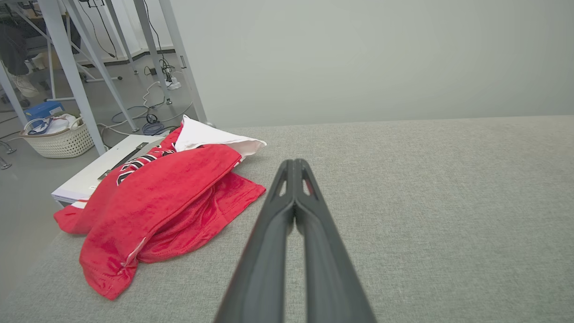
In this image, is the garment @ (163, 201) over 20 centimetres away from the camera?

yes

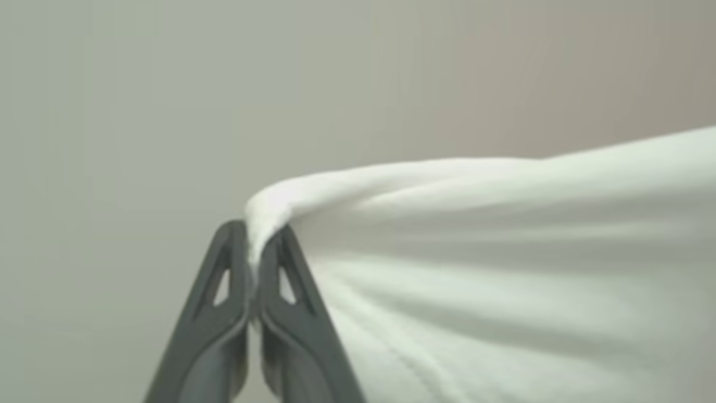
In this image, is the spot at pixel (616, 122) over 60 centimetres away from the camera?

no

